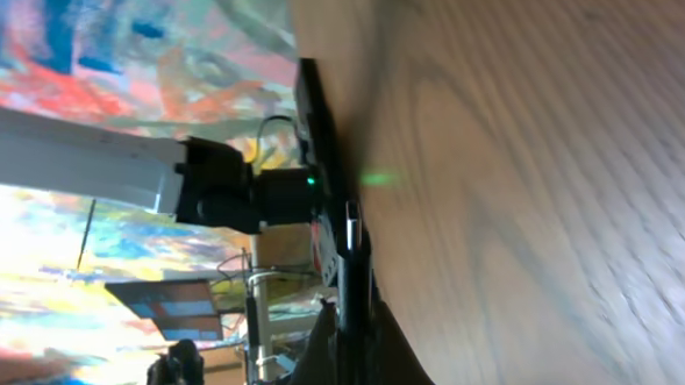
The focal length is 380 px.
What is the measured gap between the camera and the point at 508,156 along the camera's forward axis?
0.173 metres

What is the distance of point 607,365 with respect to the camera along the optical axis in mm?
132

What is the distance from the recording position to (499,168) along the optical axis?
0.180 m

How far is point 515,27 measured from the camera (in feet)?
0.544

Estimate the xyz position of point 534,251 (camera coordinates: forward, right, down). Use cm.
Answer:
(16.1, 8.3, 2.6)

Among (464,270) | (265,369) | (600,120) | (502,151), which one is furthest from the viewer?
(265,369)

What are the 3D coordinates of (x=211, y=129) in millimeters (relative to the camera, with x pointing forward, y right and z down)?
(1104, -384, -183)

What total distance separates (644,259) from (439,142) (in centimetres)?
12.8

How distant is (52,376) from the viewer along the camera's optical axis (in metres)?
3.060

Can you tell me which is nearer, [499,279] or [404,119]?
[499,279]

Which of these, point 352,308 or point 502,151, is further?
point 502,151

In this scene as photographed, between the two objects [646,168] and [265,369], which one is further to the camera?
[265,369]

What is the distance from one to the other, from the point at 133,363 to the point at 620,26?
12.743 ft

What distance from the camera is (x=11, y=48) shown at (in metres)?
0.795

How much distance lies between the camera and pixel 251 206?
38.2cm

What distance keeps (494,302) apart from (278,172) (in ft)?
0.911

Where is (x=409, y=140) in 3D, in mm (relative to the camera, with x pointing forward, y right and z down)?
(265, 47, -37)

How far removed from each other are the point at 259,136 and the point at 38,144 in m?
0.883

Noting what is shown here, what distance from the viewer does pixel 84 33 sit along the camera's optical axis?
79.9 centimetres

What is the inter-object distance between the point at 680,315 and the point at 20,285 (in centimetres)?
233.3

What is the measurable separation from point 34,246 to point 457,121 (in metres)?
1.840

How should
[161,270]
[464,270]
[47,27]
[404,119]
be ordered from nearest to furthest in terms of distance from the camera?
[464,270], [404,119], [47,27], [161,270]

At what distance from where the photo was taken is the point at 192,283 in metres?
1.536
